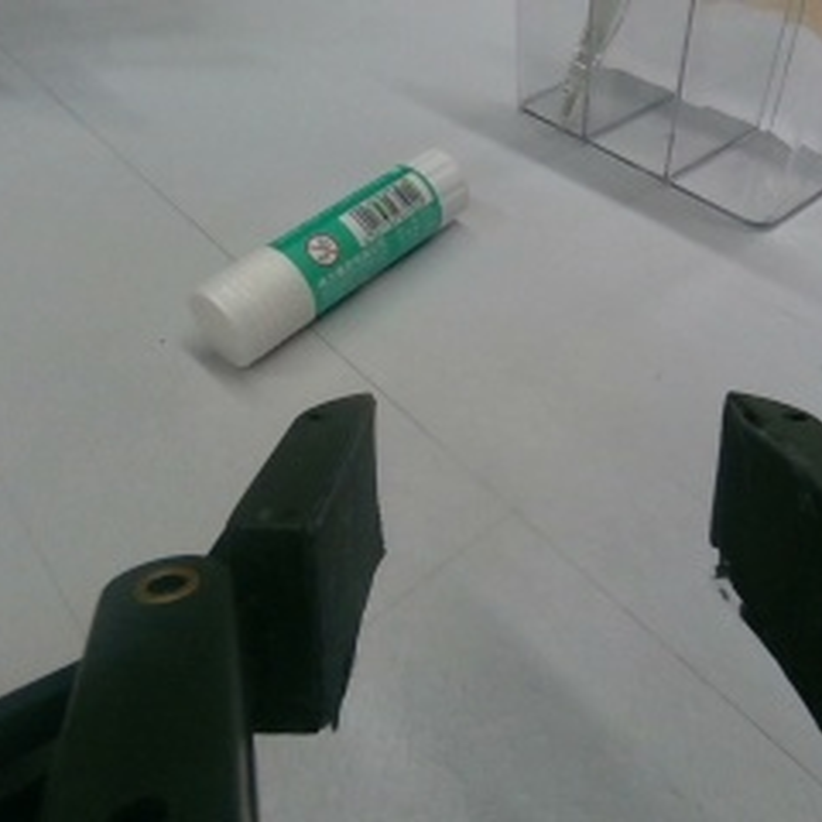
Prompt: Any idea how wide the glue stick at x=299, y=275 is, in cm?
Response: 2.4

